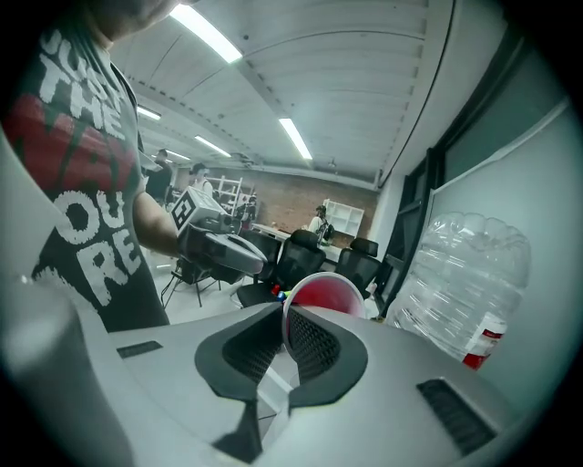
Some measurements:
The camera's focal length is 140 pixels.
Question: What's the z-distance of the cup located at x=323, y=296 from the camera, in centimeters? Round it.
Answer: 13 centimeters

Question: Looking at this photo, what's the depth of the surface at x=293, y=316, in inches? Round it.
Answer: 4 inches

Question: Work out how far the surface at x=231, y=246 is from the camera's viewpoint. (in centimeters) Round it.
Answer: 20 centimeters

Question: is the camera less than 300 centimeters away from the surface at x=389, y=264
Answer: yes

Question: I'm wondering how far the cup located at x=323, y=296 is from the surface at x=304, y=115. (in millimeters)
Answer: 2524 millimeters

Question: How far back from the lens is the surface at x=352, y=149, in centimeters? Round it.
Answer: 227 centimeters

